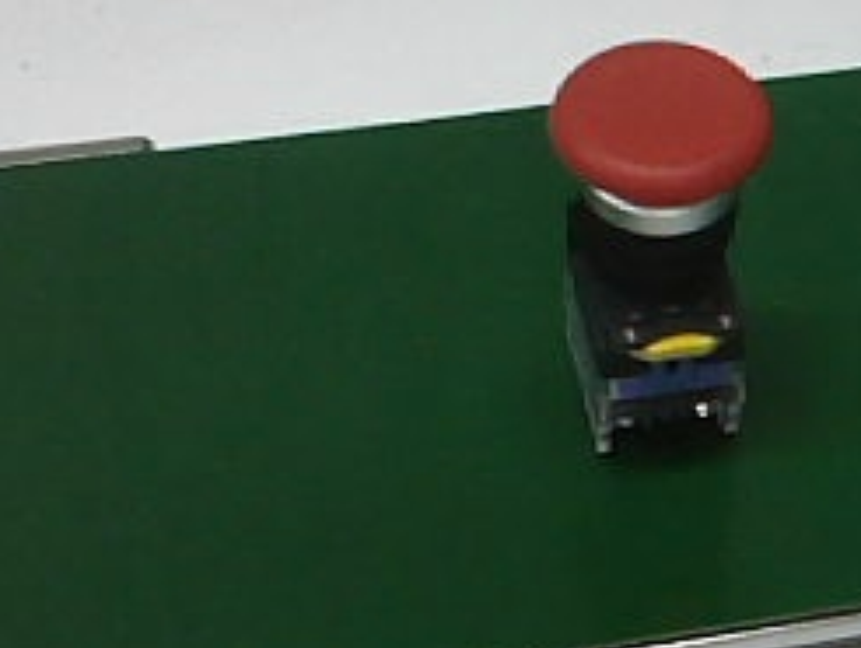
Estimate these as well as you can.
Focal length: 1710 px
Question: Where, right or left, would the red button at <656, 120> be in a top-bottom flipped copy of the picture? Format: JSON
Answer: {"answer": "right"}

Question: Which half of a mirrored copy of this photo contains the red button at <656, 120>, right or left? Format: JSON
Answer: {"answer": "left"}

